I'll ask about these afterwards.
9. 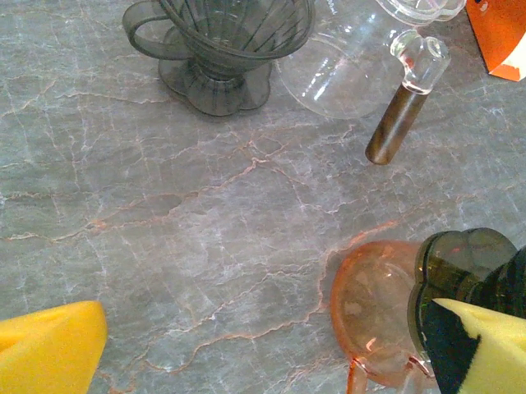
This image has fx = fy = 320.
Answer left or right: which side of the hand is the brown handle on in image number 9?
right
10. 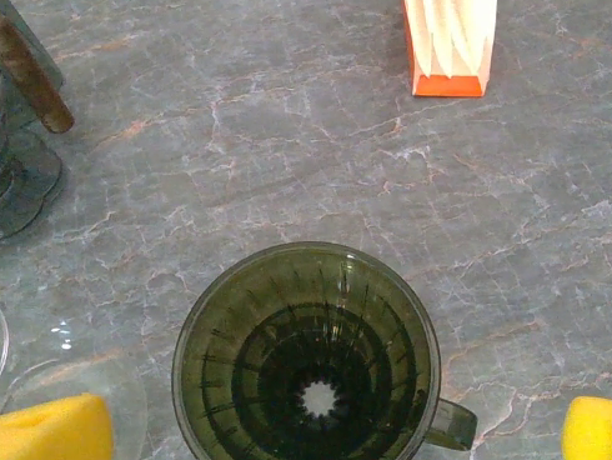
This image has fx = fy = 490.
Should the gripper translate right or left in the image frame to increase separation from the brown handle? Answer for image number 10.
right
